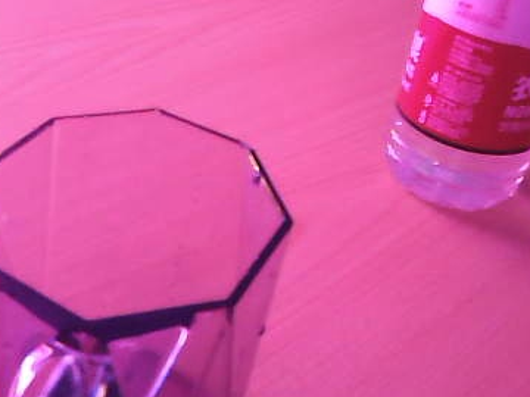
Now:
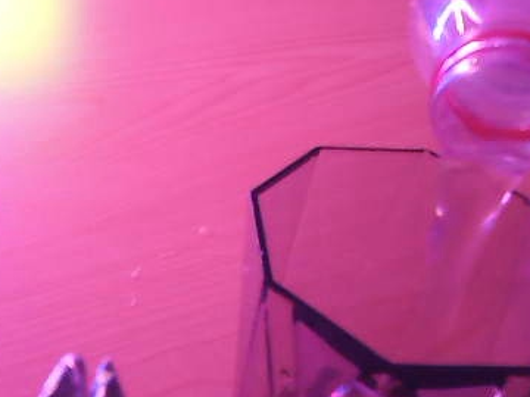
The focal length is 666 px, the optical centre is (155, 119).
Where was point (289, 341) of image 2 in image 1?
[3, 316]
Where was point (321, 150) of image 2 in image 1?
[56, 121]
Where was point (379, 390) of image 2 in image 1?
[81, 348]
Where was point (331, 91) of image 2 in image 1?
[135, 63]
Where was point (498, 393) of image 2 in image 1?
[185, 331]
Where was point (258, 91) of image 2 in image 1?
[62, 70]
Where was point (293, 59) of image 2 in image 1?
[98, 34]
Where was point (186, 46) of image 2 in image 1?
out of view
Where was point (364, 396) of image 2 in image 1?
[68, 357]
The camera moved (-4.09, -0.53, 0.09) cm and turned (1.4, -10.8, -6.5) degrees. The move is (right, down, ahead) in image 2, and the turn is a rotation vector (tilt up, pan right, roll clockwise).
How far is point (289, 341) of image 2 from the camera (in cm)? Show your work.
In image 1: (3, 316)
Lens distortion: small
With the camera's turn undone = (3, 316) rotated by (-1.4, 10.8, 6.5) degrees = (109, 317)
Disparity in x = 109 - 289 = -180 px
Pixels from centre = 109 - 155 = -46 px
Depth = (focal length * move right - pixels from centre * move ahead) / disparity = (666 * (-4.09) - (-46) * 0.09) / (-180) = (-2723.94 - (-4.14)) / (-180) = -2719.8 / (-180) = 15.1 cm
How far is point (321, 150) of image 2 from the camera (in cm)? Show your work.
In image 1: (56, 121)
Lens distortion: small
With the camera's turn undone = (56, 121) rotated by (-1.4, 10.8, 6.5) degrees = (181, 133)
Disparity in x = 181 - 321 = -140 px
Pixels from centre = 181 - 155 = 26 px
Depth = (focal length * move right - pixels from centre * move ahead) / disparity = (666 * (-4.09) - 26 * 0.09) / (-140) = (-2723.94 - 2.34) / (-140) = -2726.28 / (-140) = 19.5 cm
